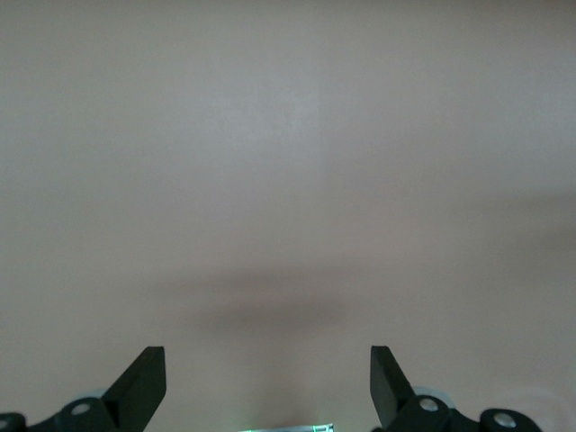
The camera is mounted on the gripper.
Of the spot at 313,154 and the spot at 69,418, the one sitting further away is the spot at 313,154.
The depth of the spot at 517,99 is 66 cm.
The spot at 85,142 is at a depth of 61 cm.
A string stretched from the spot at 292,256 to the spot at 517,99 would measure 52 cm.
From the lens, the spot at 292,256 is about 66 cm away.
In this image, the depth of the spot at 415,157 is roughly 66 cm.
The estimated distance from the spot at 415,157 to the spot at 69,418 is 65 cm.
